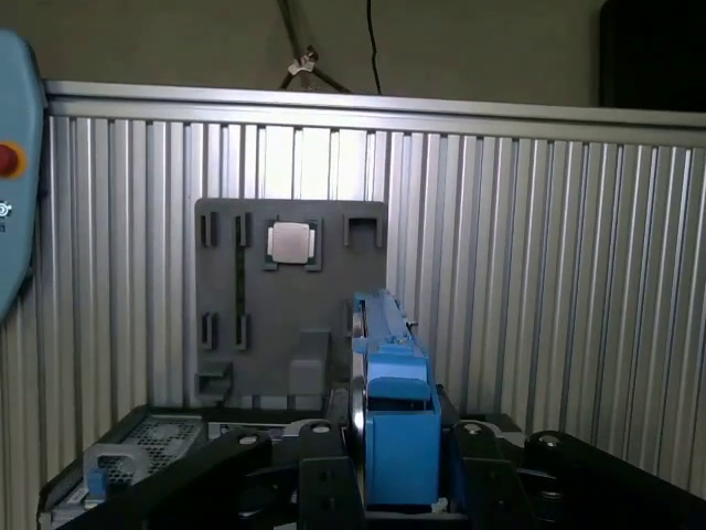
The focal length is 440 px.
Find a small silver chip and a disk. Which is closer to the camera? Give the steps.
Small silver chip: at (292, 244), depth ≈ 45.8 cm
Disk: at (392, 387), depth ≈ 12.8 cm
Depths: 12.8 < 45.8
Closer to the camera: disk
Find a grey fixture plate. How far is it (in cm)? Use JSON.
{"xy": [288, 332], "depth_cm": 48.2}
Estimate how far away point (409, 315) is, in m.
0.487
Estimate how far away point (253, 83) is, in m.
1.166
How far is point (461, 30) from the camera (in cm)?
120.3
